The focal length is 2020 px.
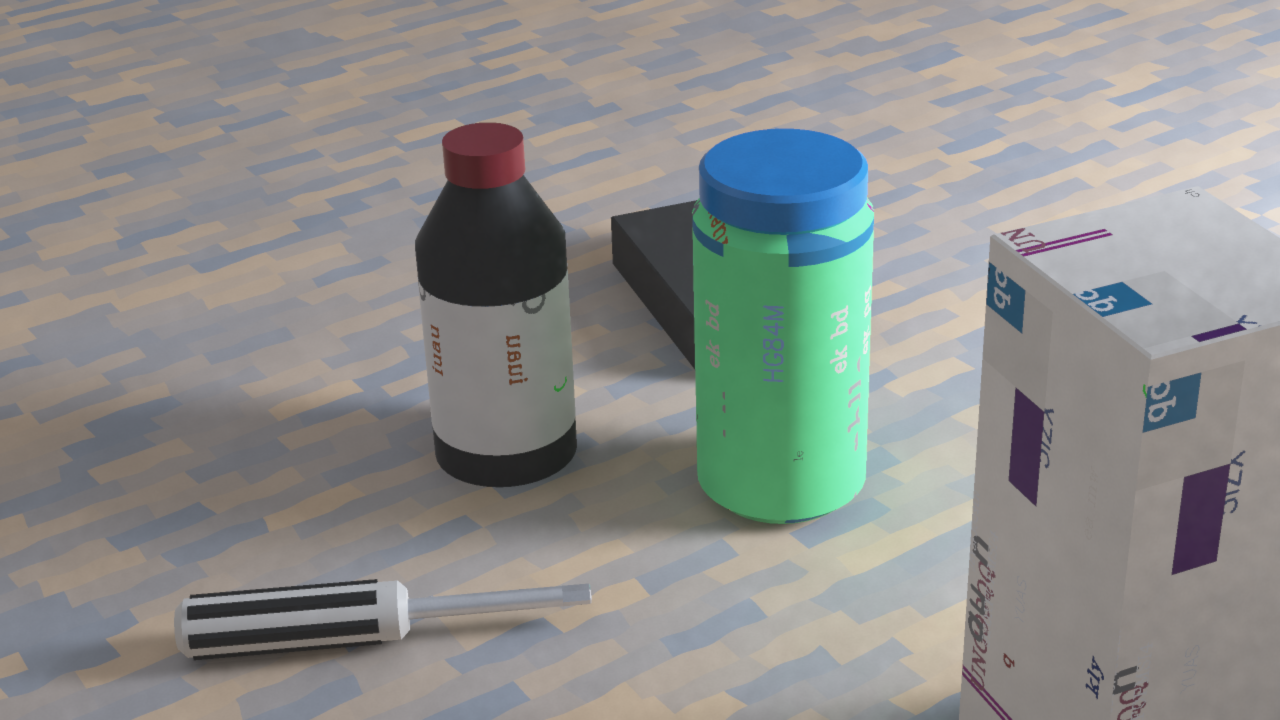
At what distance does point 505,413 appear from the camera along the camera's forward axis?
2.529 ft

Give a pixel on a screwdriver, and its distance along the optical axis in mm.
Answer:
[333, 615], 693 mm

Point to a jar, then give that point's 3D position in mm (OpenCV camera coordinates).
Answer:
(782, 323), at (50, -13, 710)

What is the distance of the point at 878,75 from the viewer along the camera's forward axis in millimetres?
1130

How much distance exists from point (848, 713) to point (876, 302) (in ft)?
0.921

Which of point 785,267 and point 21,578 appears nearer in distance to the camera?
point 785,267

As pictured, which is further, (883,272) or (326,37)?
(326,37)

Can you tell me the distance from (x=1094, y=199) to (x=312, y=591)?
1.545ft

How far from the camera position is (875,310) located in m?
0.900

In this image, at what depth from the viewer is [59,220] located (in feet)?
3.292

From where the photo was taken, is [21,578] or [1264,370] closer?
[1264,370]

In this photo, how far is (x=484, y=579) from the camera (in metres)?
0.737

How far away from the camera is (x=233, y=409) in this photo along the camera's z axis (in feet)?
2.769

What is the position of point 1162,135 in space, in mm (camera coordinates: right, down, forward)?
(272, -117, 1050)

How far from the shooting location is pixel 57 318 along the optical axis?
0.917 metres

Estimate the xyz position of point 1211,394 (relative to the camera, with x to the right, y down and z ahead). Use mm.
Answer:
(148, 9, 522)

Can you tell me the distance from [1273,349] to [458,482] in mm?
361

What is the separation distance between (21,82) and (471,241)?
52.4 cm

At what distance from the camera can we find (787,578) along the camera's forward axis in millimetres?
732
